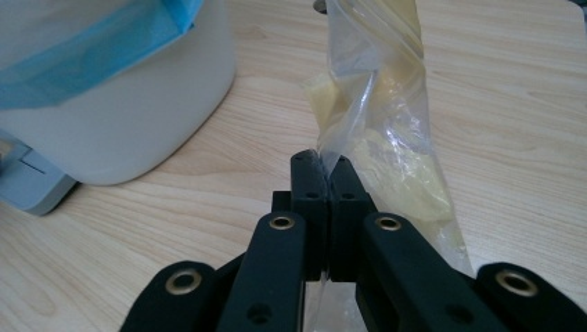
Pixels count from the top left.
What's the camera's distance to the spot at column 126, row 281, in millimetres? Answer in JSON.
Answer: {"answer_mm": 179}
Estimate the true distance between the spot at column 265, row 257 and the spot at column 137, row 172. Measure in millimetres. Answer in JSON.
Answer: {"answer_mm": 189}
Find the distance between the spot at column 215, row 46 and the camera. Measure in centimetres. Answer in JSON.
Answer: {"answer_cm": 23.0}
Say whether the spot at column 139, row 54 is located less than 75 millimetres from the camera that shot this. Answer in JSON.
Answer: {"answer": false}
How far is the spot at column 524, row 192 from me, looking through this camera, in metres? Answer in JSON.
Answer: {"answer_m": 0.194}
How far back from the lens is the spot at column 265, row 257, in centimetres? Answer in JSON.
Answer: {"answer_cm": 6.1}
